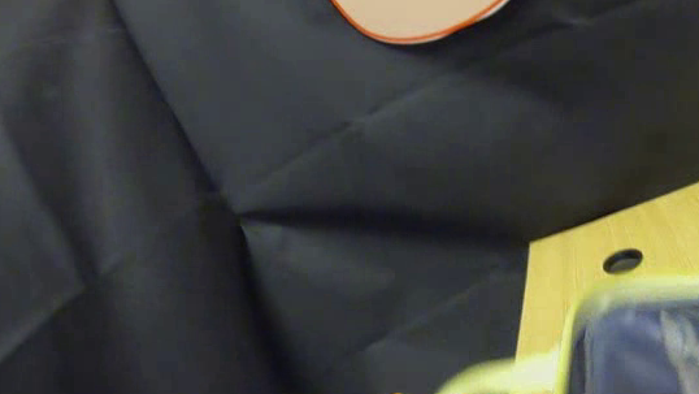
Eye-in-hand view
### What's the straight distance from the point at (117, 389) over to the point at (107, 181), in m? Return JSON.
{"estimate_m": 0.334}

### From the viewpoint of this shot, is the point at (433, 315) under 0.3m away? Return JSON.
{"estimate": false}

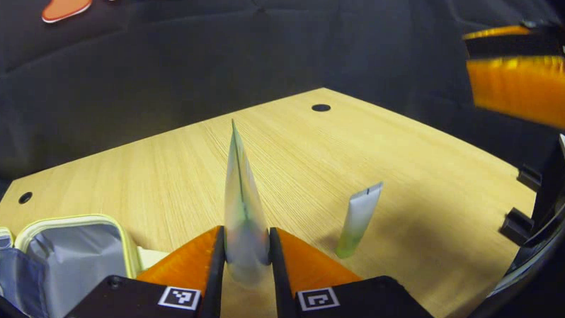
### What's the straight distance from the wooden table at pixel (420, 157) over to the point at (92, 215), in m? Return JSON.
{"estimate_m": 0.569}

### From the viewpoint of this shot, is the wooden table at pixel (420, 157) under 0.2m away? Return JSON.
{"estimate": false}

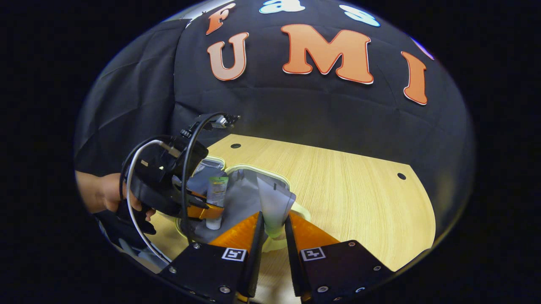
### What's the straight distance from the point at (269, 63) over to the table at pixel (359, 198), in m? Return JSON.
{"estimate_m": 0.687}

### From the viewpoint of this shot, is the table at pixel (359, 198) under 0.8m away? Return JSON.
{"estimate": true}

